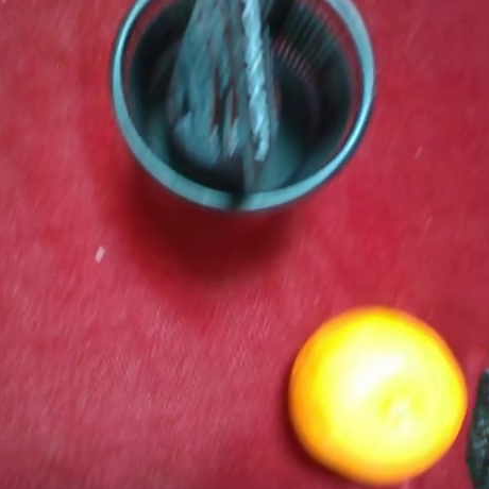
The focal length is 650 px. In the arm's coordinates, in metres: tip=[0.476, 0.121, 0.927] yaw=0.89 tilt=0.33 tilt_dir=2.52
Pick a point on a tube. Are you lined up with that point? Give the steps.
Tube: at (224, 84)
Spot straight below the gripper: (204, 289)
Offset right in the picture ≈ 0.005 m
Offset up in the picture ≈ 0.077 m
Picture right, in the arm's axes = (cos(yaw), sin(yaw)) = (cos(0.89), sin(0.89)) = (0.629, 0.777)
Picture up, in the arm's axes = (-sin(yaw), cos(yaw)) = (-0.777, 0.629)
Move = offset right × picture right + offset up × picture up = 0.005 × (0.629, 0.777) + 0.077 × (-0.777, 0.629) = (-0.057, 0.052) m
Target = tip + move = (0.476, 0.121) + (-0.057, 0.052) = (0.419, 0.173) m
Length of the move = √((-0.057)² + 0.052²) = 0.077 m
Lined up (within 0.02 m)? 0.077 ≥ 0.02, so no
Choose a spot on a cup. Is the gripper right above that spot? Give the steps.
Cup: at (123, 105)
Spot straight below the gripper: (204, 289)
Offset right in the picture ≈ -0.029 m
Offset up in the picture ≈ 0.072 m
Picture right, in the arm's axes = (cos(yaw), sin(yaw)) = (cos(0.89), sin(0.89)) = (0.629, 0.777)
Picture up, in the arm's axes = (-sin(yaw), cos(yaw)) = (-0.777, 0.629)
Move = offset right × picture right + offset up × picture up = -0.029 × (0.629, 0.777) + 0.072 × (-0.777, 0.629) = (-0.074, 0.023) m
Target = tip + move = (0.476, 0.121) + (-0.074, 0.023) = (0.402, 0.144) m
Length of the move = √((-0.074)² + 0.023²) = 0.077 m
Lined up (within 0.02 m)? 0.077 ≥ 0.02, so no
